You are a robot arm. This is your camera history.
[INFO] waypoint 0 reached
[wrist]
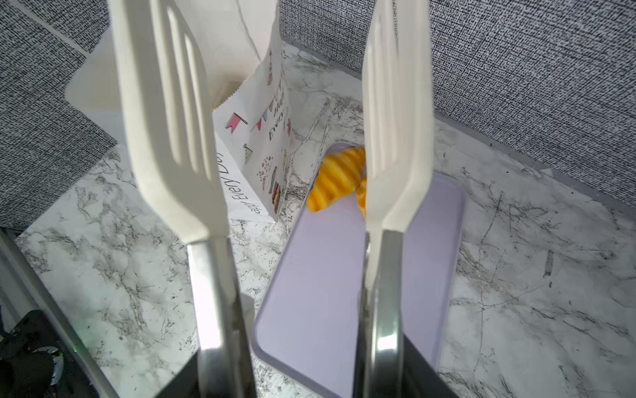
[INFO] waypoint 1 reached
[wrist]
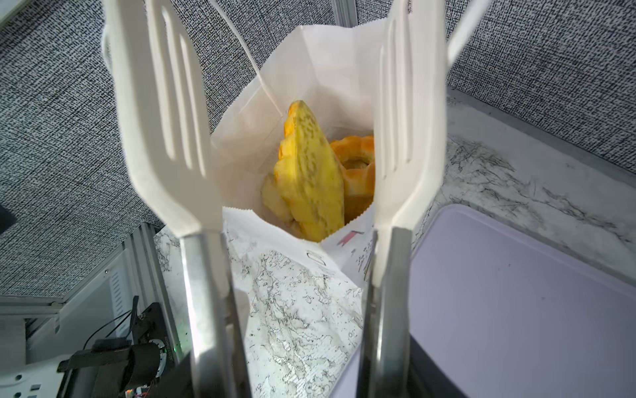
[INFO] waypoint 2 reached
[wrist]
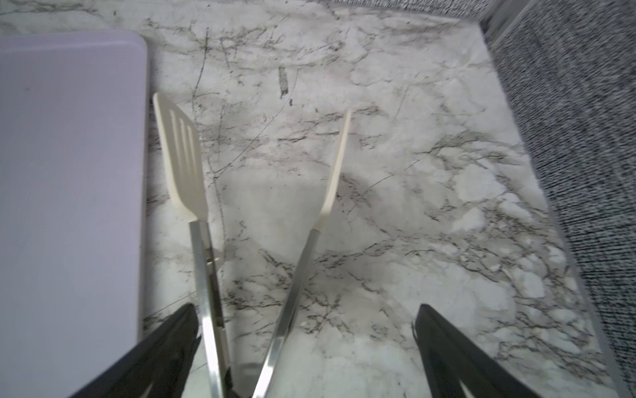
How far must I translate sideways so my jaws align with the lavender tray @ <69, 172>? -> 20.7 cm left or so.
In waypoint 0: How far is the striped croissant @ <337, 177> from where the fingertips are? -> Roughly 30.6 cm.
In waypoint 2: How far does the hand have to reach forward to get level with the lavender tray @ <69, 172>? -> About 12.1 cm along the axis.
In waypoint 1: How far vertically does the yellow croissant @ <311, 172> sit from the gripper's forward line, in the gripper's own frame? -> That's 0.5 cm up, gripper frame.
